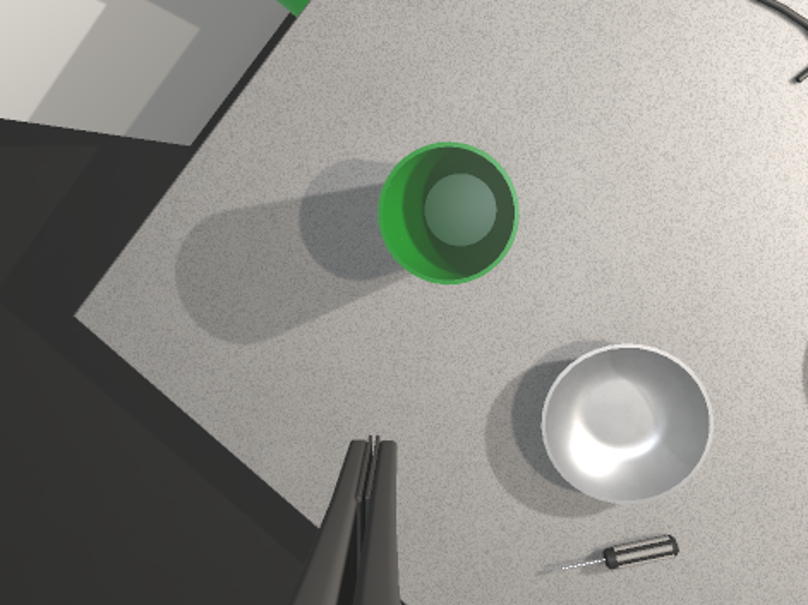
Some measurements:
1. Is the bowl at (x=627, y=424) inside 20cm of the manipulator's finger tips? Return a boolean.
false
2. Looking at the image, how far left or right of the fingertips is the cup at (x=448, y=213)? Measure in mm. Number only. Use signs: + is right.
20
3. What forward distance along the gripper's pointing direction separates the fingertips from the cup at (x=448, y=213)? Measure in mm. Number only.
392
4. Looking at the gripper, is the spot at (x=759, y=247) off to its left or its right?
right
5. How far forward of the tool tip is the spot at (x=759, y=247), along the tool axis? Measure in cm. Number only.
36.6
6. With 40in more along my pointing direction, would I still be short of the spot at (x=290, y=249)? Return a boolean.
false
